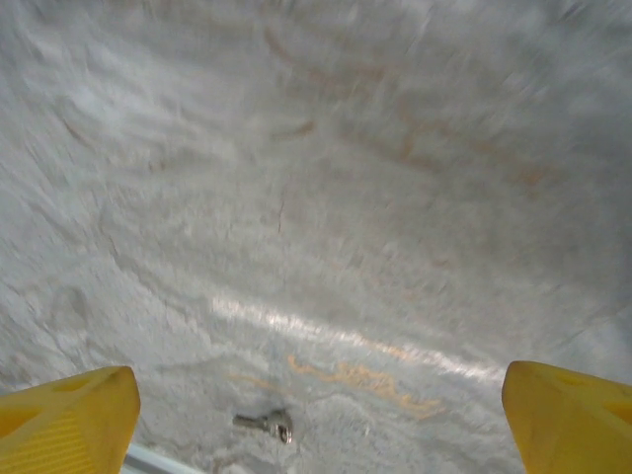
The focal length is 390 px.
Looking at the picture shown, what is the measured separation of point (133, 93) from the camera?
208mm

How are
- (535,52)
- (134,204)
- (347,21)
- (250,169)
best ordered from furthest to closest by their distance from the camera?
(134,204), (250,169), (347,21), (535,52)

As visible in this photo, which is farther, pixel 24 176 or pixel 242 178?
pixel 24 176

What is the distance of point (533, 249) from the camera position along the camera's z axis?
6.18 inches

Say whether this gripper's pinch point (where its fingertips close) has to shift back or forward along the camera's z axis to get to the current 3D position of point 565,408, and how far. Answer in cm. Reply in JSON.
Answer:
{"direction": "back", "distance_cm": 2.1}

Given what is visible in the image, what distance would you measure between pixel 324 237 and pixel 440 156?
0.063 m

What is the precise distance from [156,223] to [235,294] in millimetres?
60

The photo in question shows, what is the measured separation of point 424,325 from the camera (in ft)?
0.570

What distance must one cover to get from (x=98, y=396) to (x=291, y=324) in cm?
12.0

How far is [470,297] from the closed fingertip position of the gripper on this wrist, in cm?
9.9

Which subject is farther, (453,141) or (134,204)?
(134,204)

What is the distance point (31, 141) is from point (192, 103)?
11.8 cm

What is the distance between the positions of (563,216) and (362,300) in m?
0.090

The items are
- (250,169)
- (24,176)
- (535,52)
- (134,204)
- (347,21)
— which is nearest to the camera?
(535,52)

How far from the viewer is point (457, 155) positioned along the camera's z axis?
16.2 cm

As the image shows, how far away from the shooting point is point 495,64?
0.154 metres

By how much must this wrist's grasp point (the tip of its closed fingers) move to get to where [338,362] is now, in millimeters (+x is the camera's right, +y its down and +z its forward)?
(9, 26, 95)

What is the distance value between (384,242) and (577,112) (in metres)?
0.091

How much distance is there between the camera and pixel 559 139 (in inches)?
5.91

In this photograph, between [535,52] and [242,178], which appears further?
[242,178]

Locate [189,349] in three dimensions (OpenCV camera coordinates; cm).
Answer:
(-7.2, 6.2, 21.5)

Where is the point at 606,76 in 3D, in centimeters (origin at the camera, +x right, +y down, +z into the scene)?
(10.9, -6.0, 14.3)

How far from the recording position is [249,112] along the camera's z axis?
0.189 meters

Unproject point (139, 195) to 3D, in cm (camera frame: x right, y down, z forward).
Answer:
(-9.9, -2.4, 21.4)

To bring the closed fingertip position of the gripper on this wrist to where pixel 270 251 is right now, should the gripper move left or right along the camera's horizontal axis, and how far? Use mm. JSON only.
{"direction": "left", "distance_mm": 25}

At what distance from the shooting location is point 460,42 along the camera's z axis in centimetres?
15.7

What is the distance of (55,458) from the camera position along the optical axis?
6.7 centimetres
